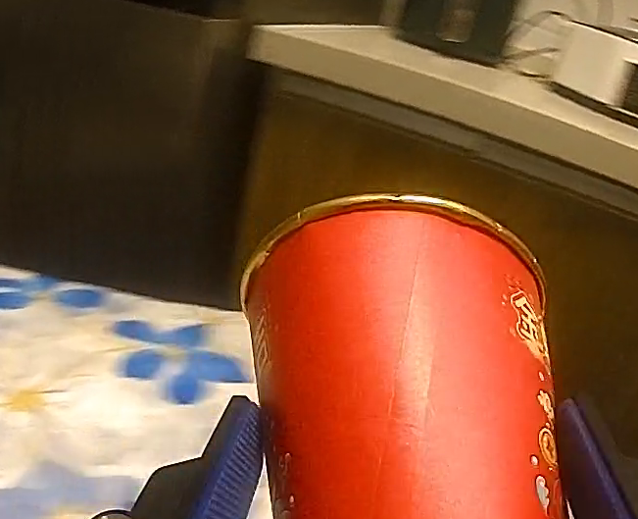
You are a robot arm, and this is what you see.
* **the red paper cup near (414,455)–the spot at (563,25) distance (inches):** 41.6
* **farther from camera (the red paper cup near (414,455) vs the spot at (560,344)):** spot at (560,344)
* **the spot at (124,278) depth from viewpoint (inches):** 36.6
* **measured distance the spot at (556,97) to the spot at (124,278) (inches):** 29.8
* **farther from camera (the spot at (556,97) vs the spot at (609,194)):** spot at (556,97)
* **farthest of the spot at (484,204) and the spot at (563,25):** spot at (563,25)
